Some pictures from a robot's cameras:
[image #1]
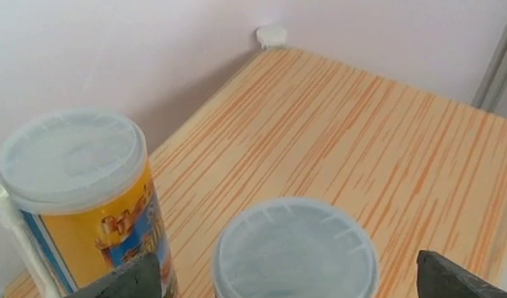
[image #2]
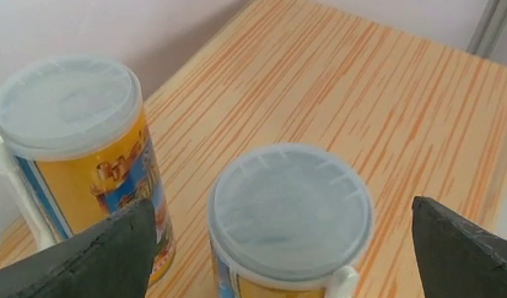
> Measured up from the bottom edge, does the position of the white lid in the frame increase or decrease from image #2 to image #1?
decrease
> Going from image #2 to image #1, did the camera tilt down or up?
up
